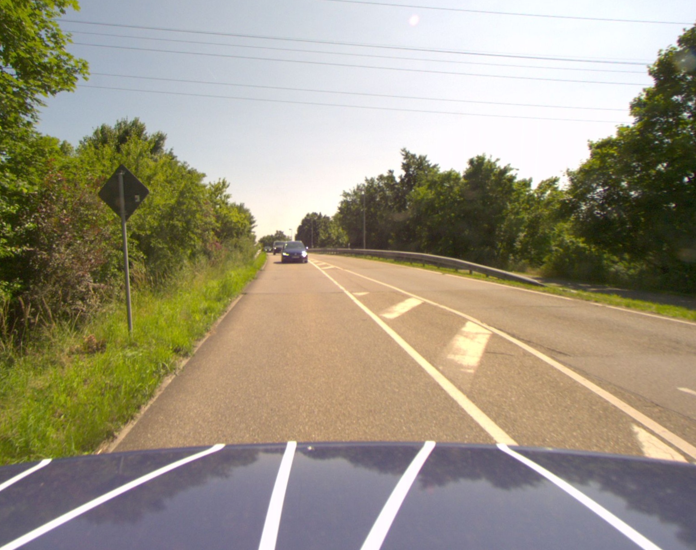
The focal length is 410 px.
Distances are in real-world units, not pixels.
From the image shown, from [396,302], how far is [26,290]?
8.22 m

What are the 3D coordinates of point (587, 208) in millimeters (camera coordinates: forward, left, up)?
(19855, -10517, 3083)

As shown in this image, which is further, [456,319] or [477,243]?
[477,243]

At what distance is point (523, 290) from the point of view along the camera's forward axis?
13.4 m

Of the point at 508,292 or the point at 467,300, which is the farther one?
the point at 508,292

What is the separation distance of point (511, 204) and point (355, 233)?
33.2 meters

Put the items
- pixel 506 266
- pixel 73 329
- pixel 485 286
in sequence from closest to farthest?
pixel 73 329 < pixel 485 286 < pixel 506 266

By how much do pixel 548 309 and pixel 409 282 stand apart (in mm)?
6182

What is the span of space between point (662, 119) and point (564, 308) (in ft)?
35.4

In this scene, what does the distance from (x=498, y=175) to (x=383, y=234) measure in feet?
74.7

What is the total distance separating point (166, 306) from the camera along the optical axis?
9006 mm

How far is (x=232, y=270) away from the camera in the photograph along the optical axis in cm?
2021

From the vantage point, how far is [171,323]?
7.22 meters

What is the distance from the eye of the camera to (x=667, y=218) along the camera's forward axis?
1665 centimetres

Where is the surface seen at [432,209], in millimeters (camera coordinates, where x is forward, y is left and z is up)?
(32205, -6229, 5087)

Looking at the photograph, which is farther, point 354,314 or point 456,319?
point 354,314

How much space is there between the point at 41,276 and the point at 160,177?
7818 millimetres

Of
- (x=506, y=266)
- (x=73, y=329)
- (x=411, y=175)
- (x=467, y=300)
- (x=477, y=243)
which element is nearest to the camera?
(x=73, y=329)

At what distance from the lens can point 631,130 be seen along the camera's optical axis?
16.3 m

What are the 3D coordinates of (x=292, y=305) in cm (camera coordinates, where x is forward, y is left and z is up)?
(1029, 145, -74)

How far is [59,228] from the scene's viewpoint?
5.88 metres

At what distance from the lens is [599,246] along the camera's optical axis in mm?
20176

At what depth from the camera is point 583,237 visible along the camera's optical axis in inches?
794
